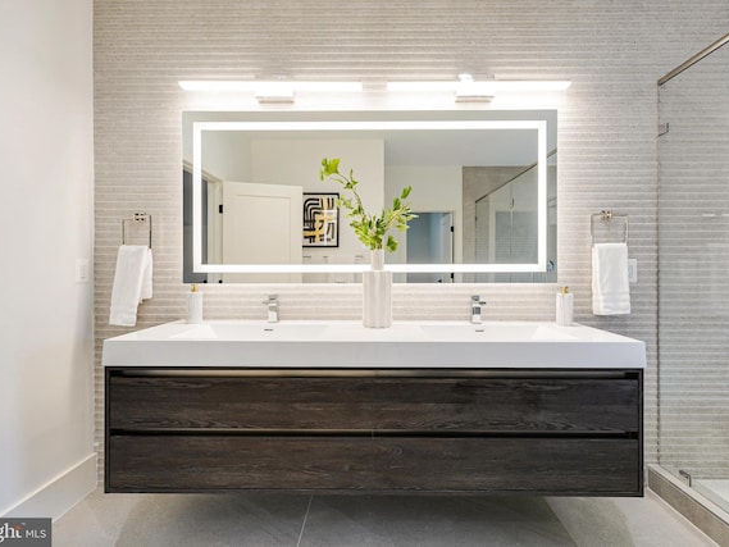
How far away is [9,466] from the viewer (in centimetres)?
175

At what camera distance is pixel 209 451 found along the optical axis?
1.63 meters

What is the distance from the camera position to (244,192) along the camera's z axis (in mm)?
2239

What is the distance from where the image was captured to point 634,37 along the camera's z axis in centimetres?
217

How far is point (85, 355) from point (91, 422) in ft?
1.04

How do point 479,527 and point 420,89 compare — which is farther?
point 420,89

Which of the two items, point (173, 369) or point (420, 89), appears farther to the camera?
point (420, 89)

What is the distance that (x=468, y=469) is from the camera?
1.61m

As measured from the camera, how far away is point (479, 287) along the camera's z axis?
220 centimetres

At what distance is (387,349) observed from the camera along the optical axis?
160 cm

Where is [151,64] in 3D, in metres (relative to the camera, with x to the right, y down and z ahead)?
(-0.99, -0.97, 2.23)

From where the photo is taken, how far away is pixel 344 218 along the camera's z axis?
2.23m

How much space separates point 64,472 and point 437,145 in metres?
2.17

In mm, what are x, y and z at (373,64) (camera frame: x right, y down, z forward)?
(43, -969, 2211)

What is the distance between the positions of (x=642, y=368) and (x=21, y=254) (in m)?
2.27

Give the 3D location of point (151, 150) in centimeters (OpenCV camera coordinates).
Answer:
(-99, -57, 224)

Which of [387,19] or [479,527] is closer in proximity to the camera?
[479,527]

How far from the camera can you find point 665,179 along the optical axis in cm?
214

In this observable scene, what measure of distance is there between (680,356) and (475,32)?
5.71 ft

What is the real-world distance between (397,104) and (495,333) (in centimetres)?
114

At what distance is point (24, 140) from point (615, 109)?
248cm
